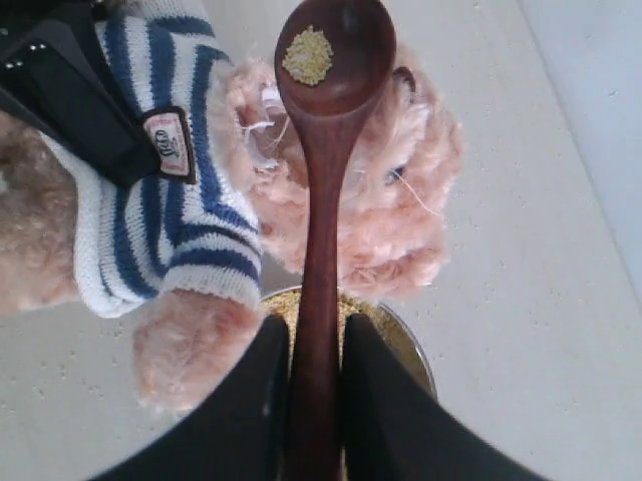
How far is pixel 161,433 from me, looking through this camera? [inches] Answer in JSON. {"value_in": 11.0}
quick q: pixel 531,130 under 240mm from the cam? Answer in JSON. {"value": false}
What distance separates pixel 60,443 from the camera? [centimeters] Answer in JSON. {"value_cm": 26.1}
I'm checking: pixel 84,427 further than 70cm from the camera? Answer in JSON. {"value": false}
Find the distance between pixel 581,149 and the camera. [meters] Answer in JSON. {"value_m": 0.449}
